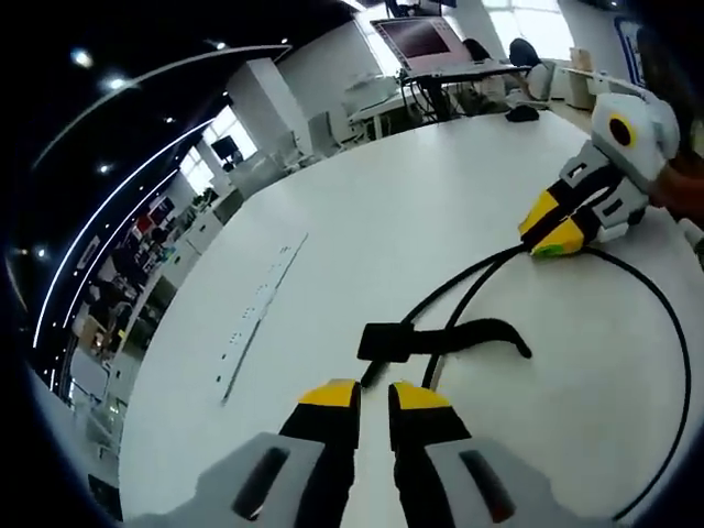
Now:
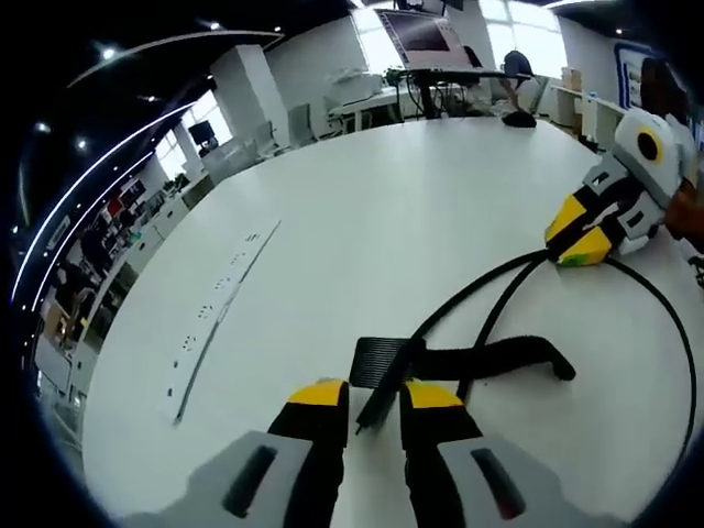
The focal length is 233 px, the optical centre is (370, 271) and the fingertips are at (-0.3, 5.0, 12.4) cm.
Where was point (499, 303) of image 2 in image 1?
[470, 292]
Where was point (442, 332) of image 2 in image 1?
[426, 317]
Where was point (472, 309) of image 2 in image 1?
[452, 298]
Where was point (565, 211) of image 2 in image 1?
[540, 206]
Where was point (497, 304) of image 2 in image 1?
[467, 293]
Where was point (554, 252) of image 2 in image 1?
[529, 245]
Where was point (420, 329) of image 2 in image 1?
[409, 315]
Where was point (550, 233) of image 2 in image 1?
[524, 228]
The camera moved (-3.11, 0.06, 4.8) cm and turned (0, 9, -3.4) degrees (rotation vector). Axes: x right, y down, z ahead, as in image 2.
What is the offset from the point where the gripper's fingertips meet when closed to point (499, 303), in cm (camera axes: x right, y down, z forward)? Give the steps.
Match in image 1: (470, 292)
Lens distortion: too large to triangulate
Depth by eye ~ 13.3 cm
Right of the camera ~ 8.4 cm
Down from the camera ~ 2.1 cm
From the fingertips = (right, down, depth) - fingertips = (8.4, 2.1, 13.3) - (-0.3, 5.0, 12.4) = (8.7, -2.9, 0.9) cm
Between the fingers? no
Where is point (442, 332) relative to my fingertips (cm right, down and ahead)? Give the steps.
Match in image 1: (426, 317)
Lens distortion: small
Corrected for the turn = (426, 317) rotated by (0, -9, 3.4) degrees = (386, 318)
Disparity in x = 386 - 442 = -56 px
Pixels from centre = 386 - 370 = 16 px
Depth = (focal length * move right - pixels from centre * move ahead) / disparity = (233 * (-3.11) - 16 * 4.8) / (-56) = (-724.63 - 76.8) / (-56) = -801.43 / (-56) = 14.3 cm
Right of the camera ~ 4.7 cm
Down from the camera ~ 4.0 cm
From the fingertips = (right, down, depth) - fingertips = (4.7, 4.0, 14.3) - (-0.3, 5.0, 12.4) = (5.0, -1.0, 1.9) cm
Between the fingers? no
